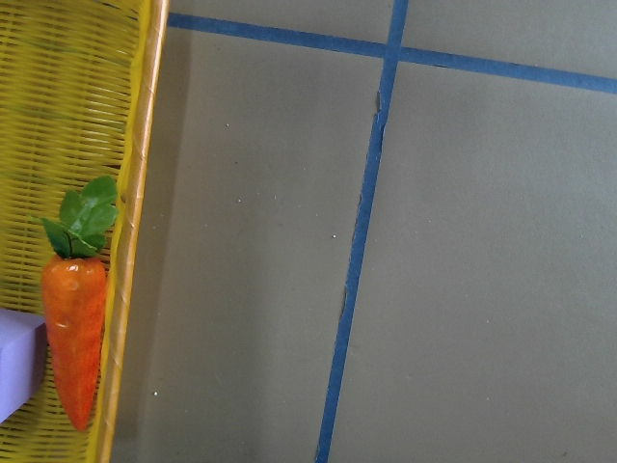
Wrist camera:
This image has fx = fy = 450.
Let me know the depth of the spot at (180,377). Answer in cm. 36.0
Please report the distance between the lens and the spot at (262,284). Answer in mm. 349
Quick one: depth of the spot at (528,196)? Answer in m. 0.334
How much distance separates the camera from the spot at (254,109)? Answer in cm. 33.2
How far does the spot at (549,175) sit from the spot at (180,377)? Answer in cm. 32.6
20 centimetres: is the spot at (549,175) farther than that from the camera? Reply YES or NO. YES
